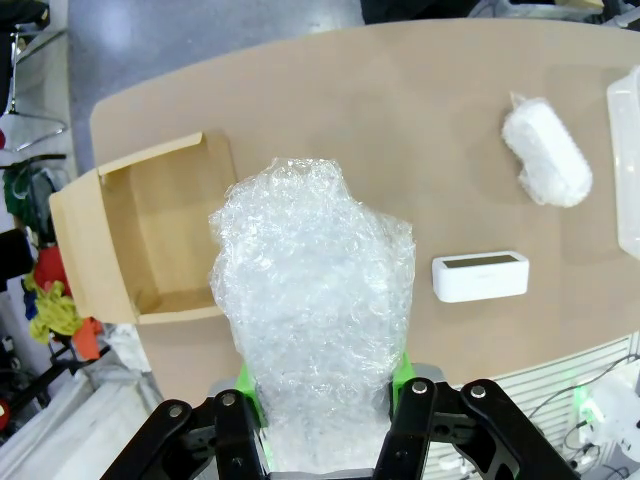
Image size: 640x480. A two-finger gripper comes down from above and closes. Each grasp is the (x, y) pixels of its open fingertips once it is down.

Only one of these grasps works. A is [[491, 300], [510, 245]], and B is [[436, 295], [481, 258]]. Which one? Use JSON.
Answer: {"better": "A", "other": "finger_hits_object"}

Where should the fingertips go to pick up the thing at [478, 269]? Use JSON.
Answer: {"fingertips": [[472, 303], [489, 246]]}

